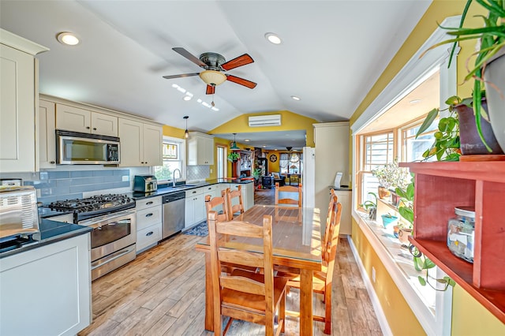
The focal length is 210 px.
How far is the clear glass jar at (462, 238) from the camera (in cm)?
58.7
